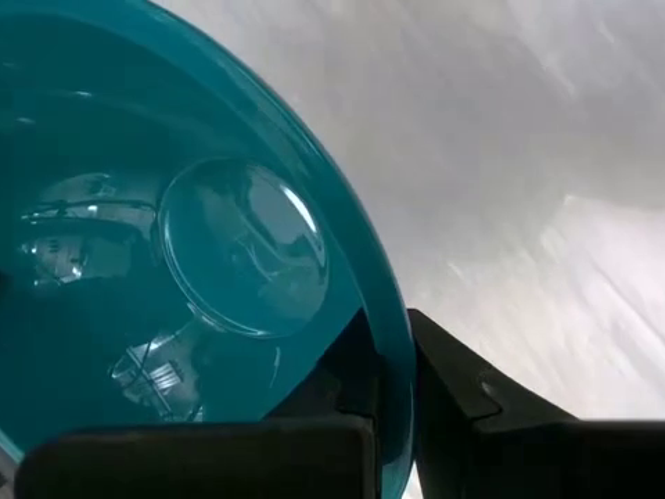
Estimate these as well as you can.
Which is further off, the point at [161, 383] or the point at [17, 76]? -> the point at [161, 383]
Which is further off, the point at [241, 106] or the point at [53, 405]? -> the point at [53, 405]
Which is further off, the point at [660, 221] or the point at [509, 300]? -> the point at [509, 300]
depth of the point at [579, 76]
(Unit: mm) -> about 132 millimeters
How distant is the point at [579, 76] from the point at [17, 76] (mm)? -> about 152 millimeters
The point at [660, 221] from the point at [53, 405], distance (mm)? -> about 200 millimeters
